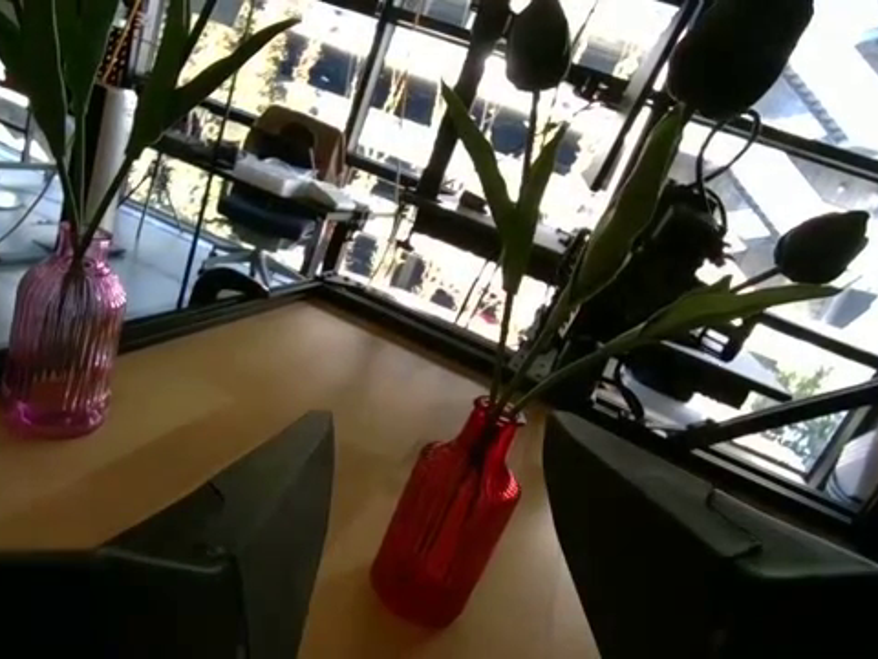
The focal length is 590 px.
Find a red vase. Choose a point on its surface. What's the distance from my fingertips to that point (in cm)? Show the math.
Where the fingertips would meet: pixel (442, 439), depth ≈ 11.0 cm
Red vase: pixel (447, 522), depth ≈ 32.0 cm
Ahead = object depth − fingertip depth = 32.0 − 11.0 = 21.0 cm
Right of the fingertips ≈ 2.2 cm
Down from the fingertips ≈ 8.2 cm
Straight-line distance = √(ahead² + right² + down²) = √(21.0² + 2.2² + 8.2²) = 22.7 cm
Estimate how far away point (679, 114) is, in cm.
21.1
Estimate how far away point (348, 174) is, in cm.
361.2
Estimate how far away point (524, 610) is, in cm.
37.6
